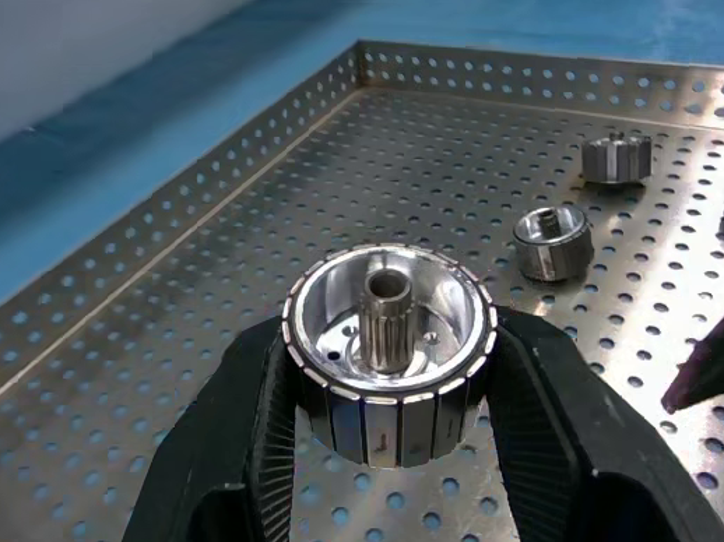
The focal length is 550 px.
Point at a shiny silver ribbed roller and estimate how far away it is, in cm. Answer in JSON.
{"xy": [389, 324], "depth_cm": 8.6}
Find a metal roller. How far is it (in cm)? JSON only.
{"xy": [552, 238], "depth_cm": 27.3}
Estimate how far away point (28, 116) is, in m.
0.569
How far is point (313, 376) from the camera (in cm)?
8.2
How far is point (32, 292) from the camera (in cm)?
29.0
